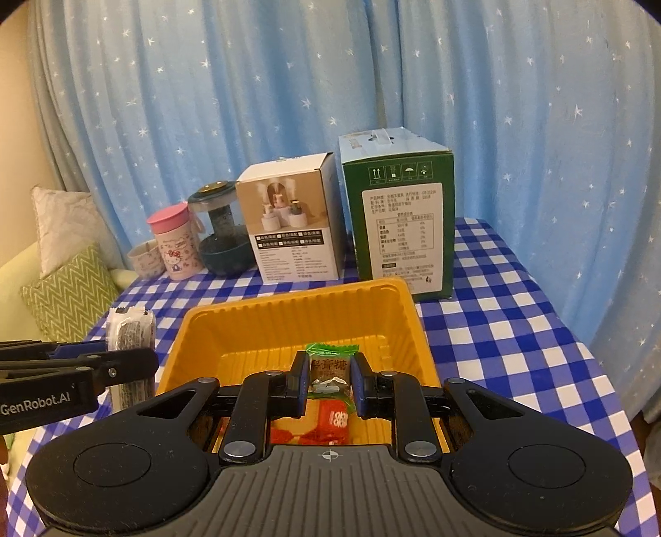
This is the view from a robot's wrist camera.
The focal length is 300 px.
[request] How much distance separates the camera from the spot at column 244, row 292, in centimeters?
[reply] About 51.4 centimeters.
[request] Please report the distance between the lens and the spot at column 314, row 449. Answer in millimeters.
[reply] About 57 millimeters.
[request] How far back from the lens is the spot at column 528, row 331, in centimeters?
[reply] About 32.9 centimeters.
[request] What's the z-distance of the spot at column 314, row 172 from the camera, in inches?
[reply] About 15.9 inches.
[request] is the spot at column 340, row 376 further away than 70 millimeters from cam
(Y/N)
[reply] Y.
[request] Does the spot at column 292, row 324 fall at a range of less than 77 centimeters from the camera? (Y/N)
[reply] Y.
